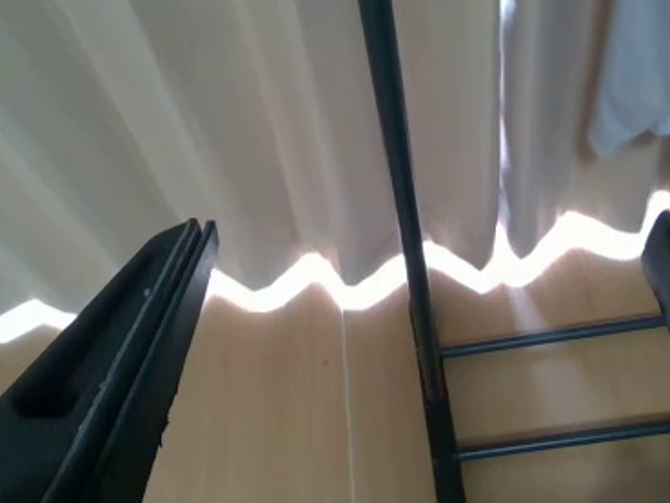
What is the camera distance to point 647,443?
76.9 centimetres

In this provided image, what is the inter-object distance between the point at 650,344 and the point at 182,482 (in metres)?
0.70

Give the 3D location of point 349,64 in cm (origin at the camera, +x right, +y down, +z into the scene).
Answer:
(1.8, -20.2, 64.8)

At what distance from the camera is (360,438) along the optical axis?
0.84 meters

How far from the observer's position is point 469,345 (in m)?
0.88

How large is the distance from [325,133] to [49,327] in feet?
2.13

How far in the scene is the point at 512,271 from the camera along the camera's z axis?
92.6 centimetres

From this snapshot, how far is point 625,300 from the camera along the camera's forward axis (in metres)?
0.87

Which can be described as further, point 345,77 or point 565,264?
point 565,264

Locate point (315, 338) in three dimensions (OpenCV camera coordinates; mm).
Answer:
(-29, 138, 948)

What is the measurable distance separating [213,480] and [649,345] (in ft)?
2.15

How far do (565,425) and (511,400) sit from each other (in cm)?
8.1

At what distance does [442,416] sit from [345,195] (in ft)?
1.09

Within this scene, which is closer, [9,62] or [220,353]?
[9,62]

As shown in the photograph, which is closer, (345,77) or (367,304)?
(345,77)

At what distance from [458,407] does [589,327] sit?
0.23 m

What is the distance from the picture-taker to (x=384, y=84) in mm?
466

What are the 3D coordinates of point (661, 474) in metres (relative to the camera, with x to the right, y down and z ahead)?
(0.433, 0.296, 0.745)

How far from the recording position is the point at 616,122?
0.69 metres

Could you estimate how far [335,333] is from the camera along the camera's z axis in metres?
0.95

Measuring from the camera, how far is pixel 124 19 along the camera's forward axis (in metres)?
0.59
